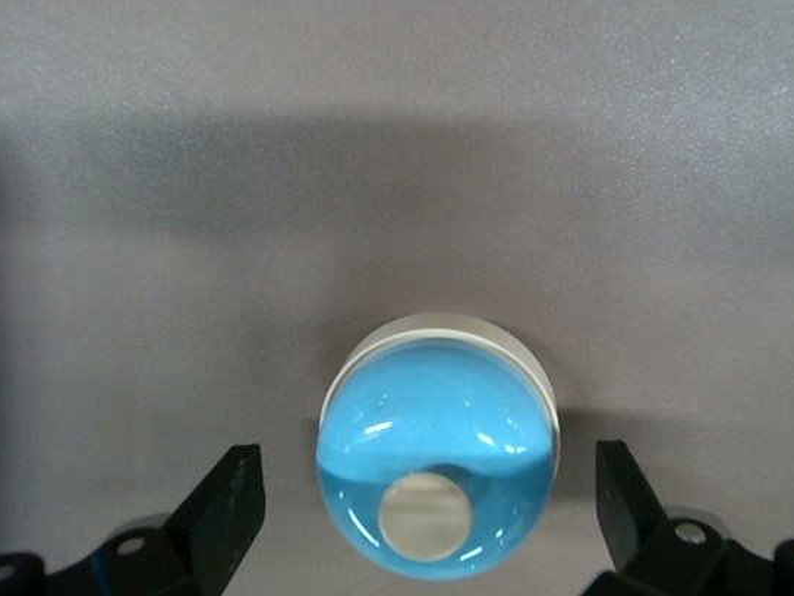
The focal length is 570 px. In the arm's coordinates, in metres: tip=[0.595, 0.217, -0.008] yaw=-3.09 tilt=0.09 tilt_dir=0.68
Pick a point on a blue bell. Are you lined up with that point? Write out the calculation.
Blue bell: pixel (437, 456)
Spot straight below the gripper: (429, 453)
Offset right in the picture ≈ 0.008 m
Offset up in the picture ≈ 0.023 m
Picture right, in the arm's axes = (cos(yaw), sin(yaw)) = (cos(-3.09), sin(-3.09)) = (-0.999, -0.052)
Picture up, in the arm's axes = (-sin(yaw), cos(yaw)) = (0.052, -0.999)
Move = offset right · picture right + offset up · picture up = 0.008 · (-0.999, -0.052) + 0.023 · (0.052, -0.999) = (-0.007, -0.023) m
Target = tip + move = (0.595, 0.217) + (-0.007, -0.023) = (0.588, 0.194) m
Distance to move = √((-0.007)² + (-0.023)²) = 0.024 m
Lined up (within 0.02 m)? 0.024 ≥ 0.02, so no
